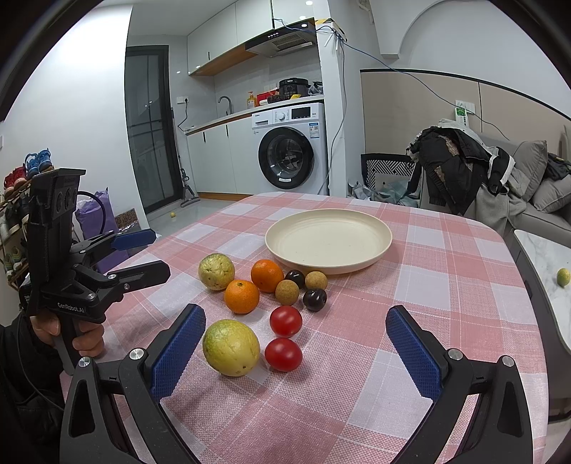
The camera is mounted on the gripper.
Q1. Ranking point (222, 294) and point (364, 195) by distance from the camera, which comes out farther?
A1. Point (364, 195).

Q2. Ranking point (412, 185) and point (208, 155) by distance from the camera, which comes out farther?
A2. Point (208, 155).

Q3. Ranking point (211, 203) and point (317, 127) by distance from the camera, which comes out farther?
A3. Point (211, 203).

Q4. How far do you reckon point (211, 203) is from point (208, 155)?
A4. 0.65 m.

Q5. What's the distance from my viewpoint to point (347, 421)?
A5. 0.13 m.

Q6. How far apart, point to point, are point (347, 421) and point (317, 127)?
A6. 1.83 m.

